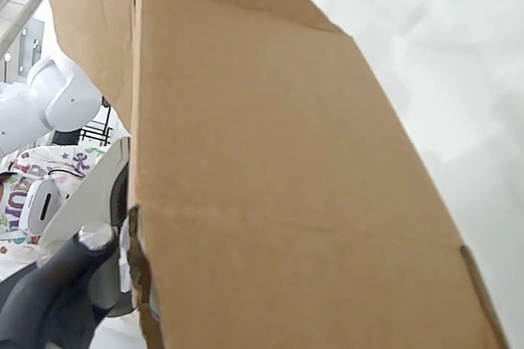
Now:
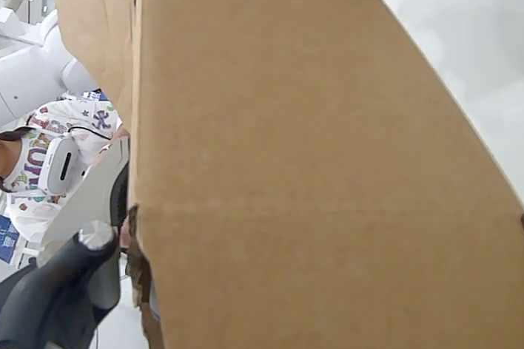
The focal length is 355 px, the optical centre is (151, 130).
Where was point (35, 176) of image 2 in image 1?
[15, 218]
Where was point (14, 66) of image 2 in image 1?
[3, 107]
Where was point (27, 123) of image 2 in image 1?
[9, 168]
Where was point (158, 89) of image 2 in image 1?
moved
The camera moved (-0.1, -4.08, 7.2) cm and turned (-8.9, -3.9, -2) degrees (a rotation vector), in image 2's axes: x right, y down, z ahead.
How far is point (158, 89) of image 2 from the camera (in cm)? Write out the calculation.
Match in image 1: it moved, so can't triangulate
Depth ≈ 8.0 cm
